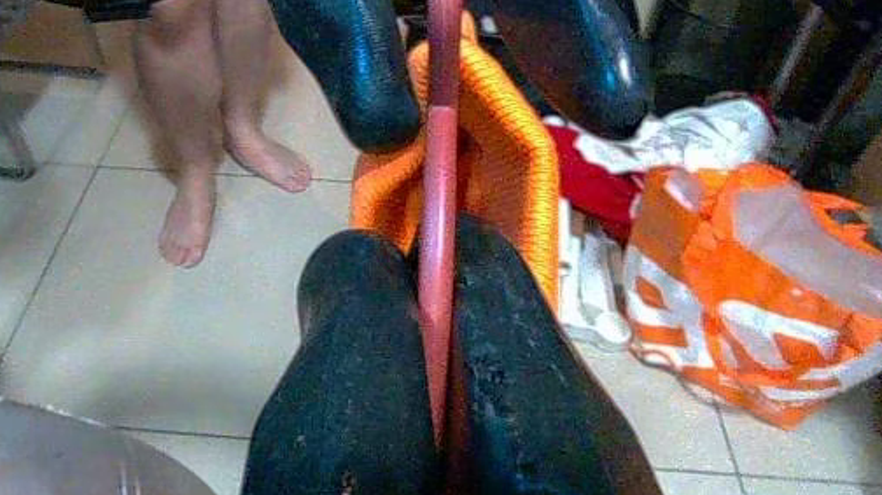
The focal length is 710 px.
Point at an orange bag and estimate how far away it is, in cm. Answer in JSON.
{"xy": [765, 294], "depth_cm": 84.7}
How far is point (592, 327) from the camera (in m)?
1.057
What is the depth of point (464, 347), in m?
0.071
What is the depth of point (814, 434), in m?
0.976
